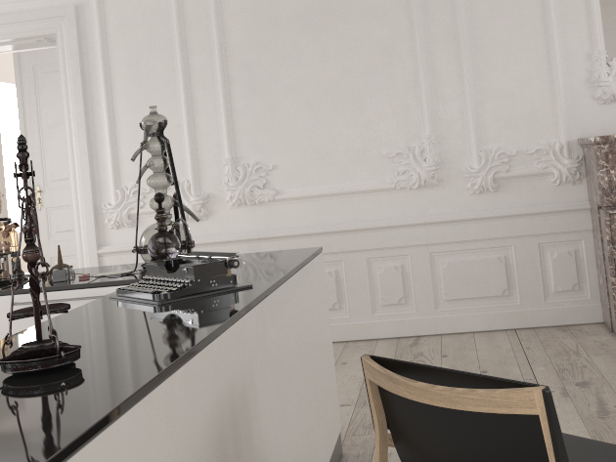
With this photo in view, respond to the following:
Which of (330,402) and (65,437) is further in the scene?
(330,402)

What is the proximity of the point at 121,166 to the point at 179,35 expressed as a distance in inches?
41.0

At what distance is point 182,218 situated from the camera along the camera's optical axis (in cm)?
338

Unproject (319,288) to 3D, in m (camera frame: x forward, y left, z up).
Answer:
(3.58, -0.05, -0.23)

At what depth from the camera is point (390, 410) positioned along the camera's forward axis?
2.12 meters

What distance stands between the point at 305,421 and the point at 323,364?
0.50m

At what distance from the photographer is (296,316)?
9.92 ft

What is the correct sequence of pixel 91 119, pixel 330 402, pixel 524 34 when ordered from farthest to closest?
pixel 91 119 → pixel 524 34 → pixel 330 402

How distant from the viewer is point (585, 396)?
14.0 feet

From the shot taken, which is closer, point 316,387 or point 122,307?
point 122,307

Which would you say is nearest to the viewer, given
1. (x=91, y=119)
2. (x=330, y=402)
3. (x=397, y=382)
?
(x=397, y=382)

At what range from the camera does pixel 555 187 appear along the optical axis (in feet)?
19.1

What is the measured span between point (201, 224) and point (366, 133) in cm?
135

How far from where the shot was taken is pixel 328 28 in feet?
19.6

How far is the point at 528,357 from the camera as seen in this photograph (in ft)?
16.9

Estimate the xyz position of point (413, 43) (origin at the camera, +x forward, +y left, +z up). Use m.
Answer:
(5.89, -0.73, 1.30)

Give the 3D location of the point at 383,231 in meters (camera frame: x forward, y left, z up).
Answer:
(6.01, -0.52, 0.00)

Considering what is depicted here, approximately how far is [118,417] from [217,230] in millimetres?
4813

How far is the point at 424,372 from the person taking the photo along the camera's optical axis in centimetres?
197

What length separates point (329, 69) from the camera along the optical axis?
5994 millimetres

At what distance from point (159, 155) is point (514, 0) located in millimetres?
3339

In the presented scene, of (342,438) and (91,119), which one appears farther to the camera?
(91,119)

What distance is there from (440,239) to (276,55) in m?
1.73
